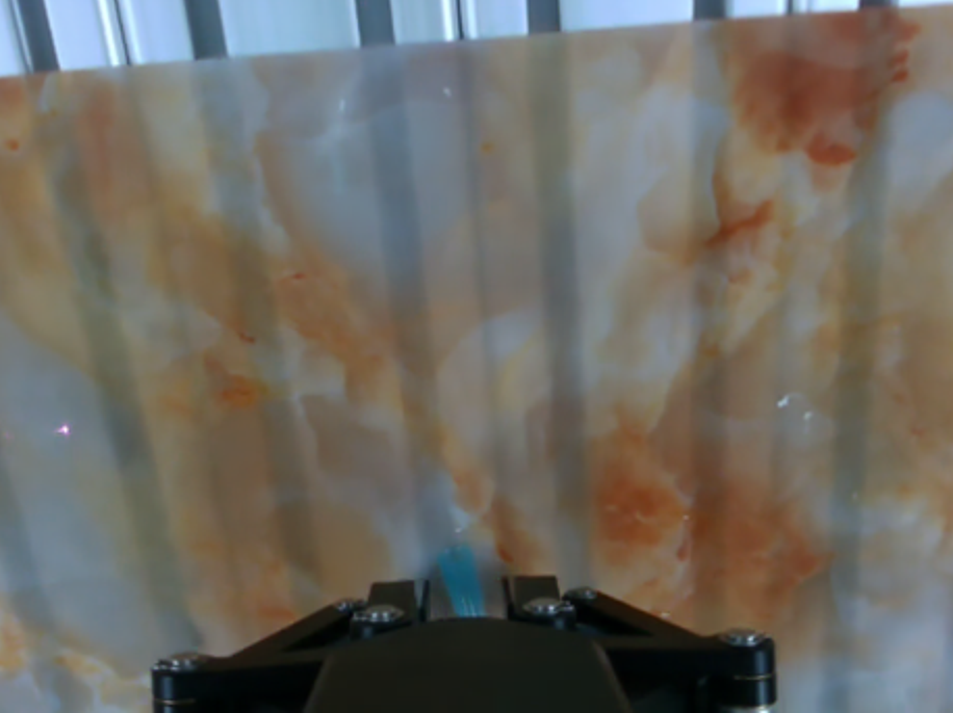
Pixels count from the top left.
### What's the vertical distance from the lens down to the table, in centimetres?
~23.3 centimetres

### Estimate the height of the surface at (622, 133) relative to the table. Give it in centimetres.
~0.0 centimetres

